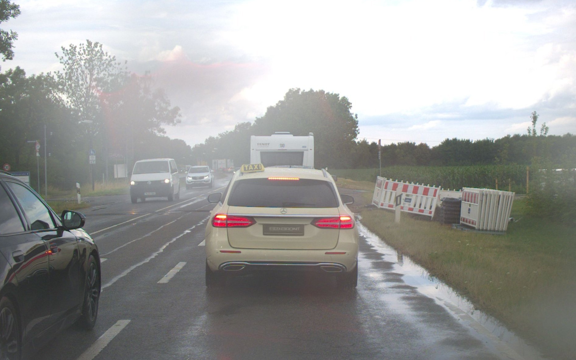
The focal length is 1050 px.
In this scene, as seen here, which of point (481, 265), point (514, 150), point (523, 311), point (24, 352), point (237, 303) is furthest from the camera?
point (514, 150)

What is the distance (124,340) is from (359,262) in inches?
136

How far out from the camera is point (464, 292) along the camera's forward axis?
1252 cm

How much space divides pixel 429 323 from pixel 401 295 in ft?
6.10

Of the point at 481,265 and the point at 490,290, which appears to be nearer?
the point at 490,290

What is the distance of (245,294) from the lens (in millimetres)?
11724

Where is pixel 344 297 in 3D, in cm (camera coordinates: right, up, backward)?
(63, -130, -1175)

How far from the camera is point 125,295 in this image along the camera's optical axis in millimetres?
12190

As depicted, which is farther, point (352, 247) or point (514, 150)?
point (514, 150)

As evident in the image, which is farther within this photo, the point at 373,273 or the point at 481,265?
the point at 481,265

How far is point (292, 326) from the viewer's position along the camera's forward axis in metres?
9.79

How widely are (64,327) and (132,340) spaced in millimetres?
1397

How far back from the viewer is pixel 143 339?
9202mm

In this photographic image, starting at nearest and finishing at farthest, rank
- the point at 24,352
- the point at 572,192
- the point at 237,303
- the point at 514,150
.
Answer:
the point at 24,352 → the point at 237,303 → the point at 572,192 → the point at 514,150

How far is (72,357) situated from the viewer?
823 cm

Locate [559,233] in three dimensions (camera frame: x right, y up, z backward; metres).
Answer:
(6.45, -1.27, -24.97)

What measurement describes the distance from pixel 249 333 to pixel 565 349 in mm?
2801

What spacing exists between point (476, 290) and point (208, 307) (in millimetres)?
3107

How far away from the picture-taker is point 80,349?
8.57 m

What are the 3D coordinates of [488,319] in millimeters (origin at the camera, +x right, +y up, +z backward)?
(2059, -1427, -10821)

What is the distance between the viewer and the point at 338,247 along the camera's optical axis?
1176 cm

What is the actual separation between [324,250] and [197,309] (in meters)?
1.63

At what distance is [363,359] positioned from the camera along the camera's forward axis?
27.0 feet
